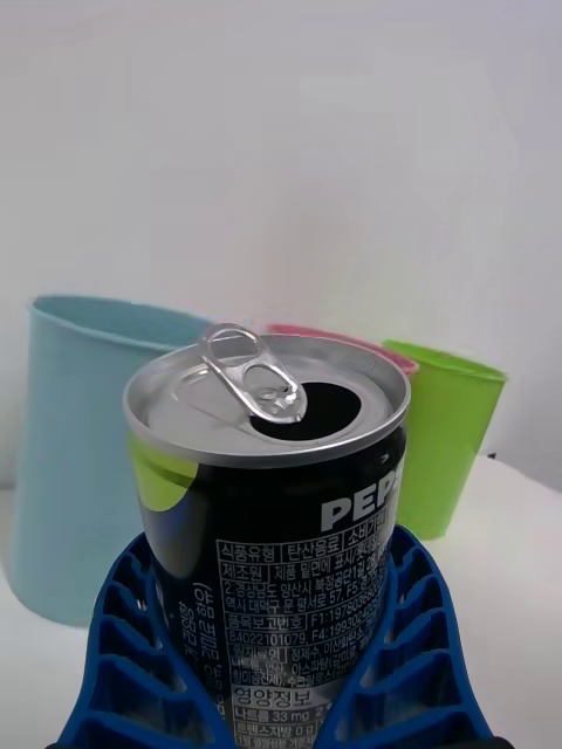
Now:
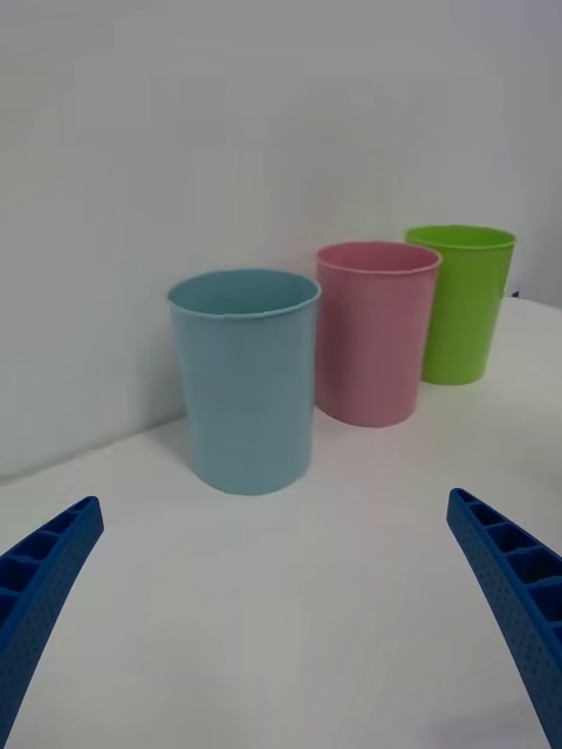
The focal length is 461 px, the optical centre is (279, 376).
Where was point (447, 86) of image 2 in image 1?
[455, 209]
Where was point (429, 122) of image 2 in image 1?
[430, 237]
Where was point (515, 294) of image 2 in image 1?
[492, 455]
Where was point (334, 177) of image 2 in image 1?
[314, 255]
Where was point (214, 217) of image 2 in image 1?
[158, 246]
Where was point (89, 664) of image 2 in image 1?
out of view
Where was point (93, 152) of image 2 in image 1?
[19, 114]
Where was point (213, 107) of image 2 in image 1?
[190, 126]
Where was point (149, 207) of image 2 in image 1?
[75, 204]
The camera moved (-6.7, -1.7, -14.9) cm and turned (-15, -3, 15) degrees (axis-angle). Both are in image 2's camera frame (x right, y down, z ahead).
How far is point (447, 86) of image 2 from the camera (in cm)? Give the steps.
Same point in image 1: (455, 209)
Lens distortion: small
Without the rotation = (455, 209) rotated by (15, 3, -15) degrees = (438, -5)
Disparity in y = -5 - 86 = -91 px
Pixels from centre = -5 - 376 = -381 px
Depth = (focal length * move down - pixels from centre * move ahead) / disparity = (461 * (-1.7) - (-381) * (-14.9)) / (-91) = (-783.7 - 5676.9) / (-91) = -6460.6 / (-91) = 71.0 cm
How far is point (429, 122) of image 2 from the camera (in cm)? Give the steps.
Same point in image 1: (430, 237)
Lens distortion: small
Without the rotation = (430, 237) rotated by (15, 3, -15) degrees = (415, 42)
Disparity in y = 42 - 122 = -80 px
Pixels from centre = 42 - 376 = -334 px
Depth = (focal length * move down - pixels from centre * move ahead) / disparity = (461 * (-1.7) - (-334) * (-14.9)) / (-80) = (-783.7 - 4976.6) / (-80) = -5760.3 / (-80) = 72.0 cm
